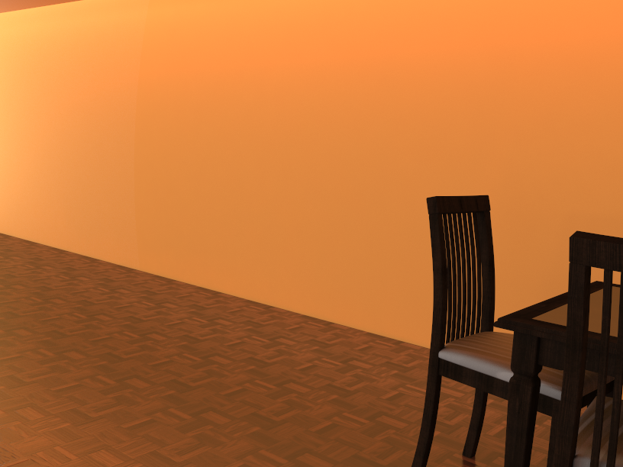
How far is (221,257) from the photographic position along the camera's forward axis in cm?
406

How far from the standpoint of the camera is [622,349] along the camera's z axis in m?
1.13

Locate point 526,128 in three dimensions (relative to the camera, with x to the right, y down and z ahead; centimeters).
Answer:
(90, -44, 285)

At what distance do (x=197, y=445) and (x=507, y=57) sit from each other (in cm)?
200

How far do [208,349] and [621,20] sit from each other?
2.13 metres

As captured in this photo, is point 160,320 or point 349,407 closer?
point 349,407

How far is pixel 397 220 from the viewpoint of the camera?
3.27 metres

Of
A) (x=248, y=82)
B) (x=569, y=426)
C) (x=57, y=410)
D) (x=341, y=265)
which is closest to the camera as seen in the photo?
(x=569, y=426)

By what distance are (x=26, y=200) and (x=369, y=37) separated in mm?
3456

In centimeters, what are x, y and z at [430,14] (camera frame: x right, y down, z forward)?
(55, -100, 309)

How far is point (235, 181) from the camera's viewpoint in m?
3.94

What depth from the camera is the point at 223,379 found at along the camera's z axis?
103 inches

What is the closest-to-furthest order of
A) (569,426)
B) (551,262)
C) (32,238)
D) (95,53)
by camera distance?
(569,426) → (551,262) → (95,53) → (32,238)

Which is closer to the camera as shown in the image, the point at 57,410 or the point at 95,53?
the point at 57,410

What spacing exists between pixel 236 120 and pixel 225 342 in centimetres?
142

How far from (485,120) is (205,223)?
187 cm

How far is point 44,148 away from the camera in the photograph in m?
5.24

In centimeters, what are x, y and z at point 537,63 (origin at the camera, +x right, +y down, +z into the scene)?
(94, -70, 280)

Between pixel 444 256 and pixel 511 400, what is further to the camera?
pixel 444 256

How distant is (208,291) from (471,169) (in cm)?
182

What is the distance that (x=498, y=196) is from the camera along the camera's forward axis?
295 centimetres

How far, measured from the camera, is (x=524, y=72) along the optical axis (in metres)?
2.84

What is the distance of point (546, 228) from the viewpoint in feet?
9.28
